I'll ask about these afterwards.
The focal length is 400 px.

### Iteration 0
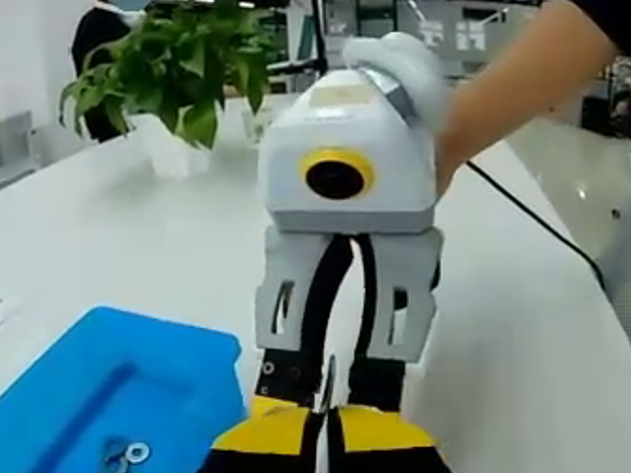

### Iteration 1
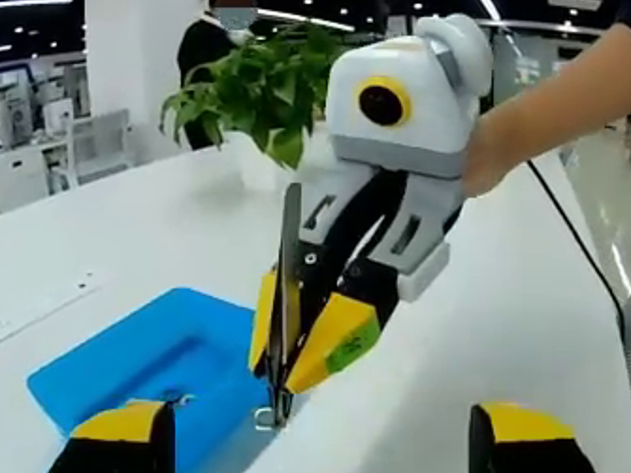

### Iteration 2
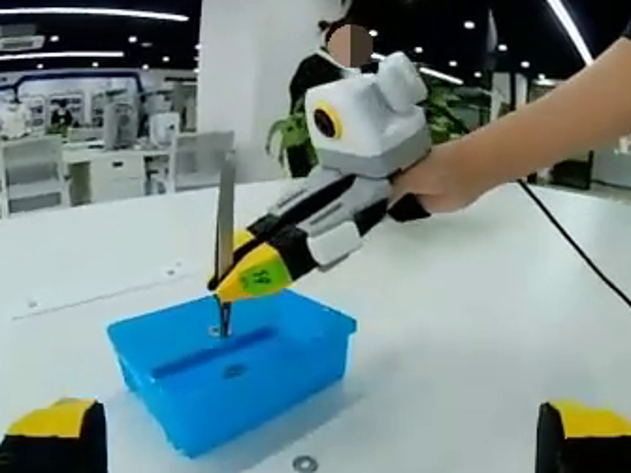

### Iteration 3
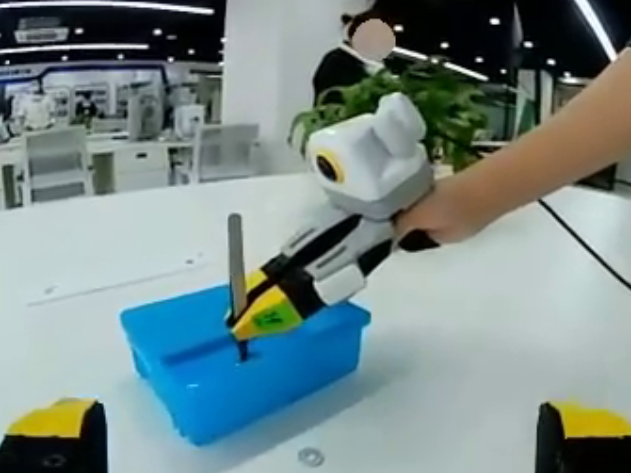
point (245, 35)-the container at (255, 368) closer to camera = The container at (255, 368).
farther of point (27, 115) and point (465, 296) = Point (27, 115).
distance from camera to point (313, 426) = 25.0 cm.
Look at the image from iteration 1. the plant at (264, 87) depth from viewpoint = 65.3 cm.
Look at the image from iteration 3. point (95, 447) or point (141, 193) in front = Point (95, 447).
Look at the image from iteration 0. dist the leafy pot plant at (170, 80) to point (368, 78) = 50.7 cm.
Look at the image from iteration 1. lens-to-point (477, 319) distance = 35.8 cm.
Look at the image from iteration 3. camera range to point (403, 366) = 32.2 cm.
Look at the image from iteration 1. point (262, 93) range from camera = 66.1 cm.
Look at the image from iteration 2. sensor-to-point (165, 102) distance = 530.9 cm.
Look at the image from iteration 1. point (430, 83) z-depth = 16.7 cm.
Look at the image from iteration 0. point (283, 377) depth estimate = 16.2 cm.
